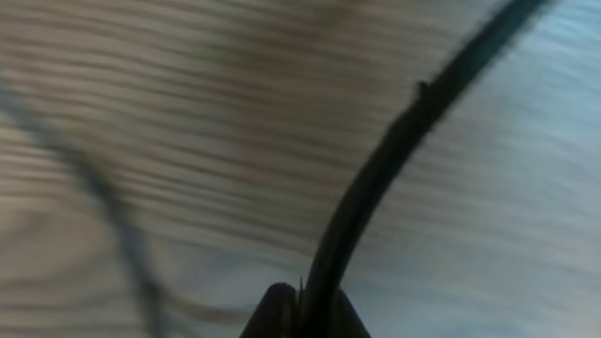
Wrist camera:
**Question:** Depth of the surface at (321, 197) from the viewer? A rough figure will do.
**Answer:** about 17 cm

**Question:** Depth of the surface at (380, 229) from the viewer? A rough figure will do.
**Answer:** about 17 cm

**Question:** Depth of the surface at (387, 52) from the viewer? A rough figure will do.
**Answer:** about 16 cm

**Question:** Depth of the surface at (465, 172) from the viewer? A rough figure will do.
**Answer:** about 16 cm

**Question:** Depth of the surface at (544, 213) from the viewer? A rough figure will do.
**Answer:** about 16 cm

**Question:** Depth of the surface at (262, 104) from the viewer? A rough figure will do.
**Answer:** about 17 cm

